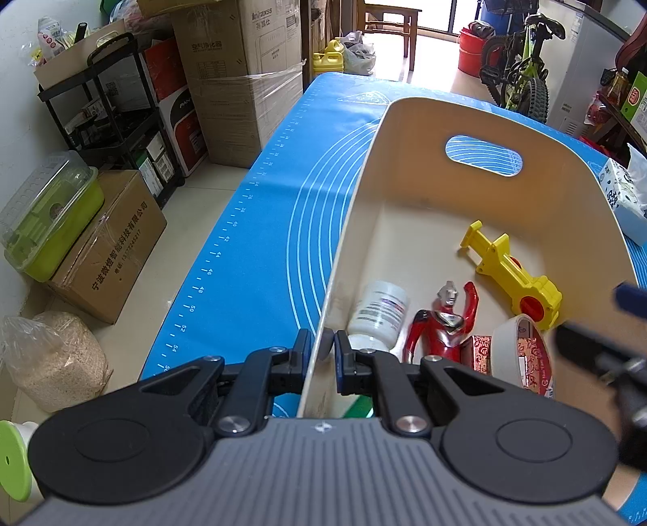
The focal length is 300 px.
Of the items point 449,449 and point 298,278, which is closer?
point 449,449

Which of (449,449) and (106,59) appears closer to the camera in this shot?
(449,449)

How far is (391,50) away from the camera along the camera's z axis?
1706 millimetres

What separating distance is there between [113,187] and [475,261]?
86.1 centimetres

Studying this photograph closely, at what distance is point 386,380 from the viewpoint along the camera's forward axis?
0.255 feet

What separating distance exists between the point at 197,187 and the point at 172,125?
246 millimetres

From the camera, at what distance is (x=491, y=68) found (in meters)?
0.78

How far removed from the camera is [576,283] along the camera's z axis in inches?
7.45

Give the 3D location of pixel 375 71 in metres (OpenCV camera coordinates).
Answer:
(0.305, -1.150, 1.502)

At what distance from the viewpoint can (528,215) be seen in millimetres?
258

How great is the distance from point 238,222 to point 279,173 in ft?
0.27

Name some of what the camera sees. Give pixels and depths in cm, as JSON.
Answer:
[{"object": "white bottle", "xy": [380, 312], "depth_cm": 20.1}, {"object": "cream bin", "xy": [465, 121], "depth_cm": 22.3}, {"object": "red patterned packet", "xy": [481, 352], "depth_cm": 18.0}, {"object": "blue mat", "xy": [259, 227], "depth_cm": 29.0}]

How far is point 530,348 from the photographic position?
0.578ft

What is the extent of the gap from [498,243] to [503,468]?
22.4 cm

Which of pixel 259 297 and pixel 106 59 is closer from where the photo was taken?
pixel 259 297

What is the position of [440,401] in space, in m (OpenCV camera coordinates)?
(0.031, 0.036, 0.070)

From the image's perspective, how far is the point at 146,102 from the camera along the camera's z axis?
27.91 inches

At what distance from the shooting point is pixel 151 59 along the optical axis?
0.62 metres
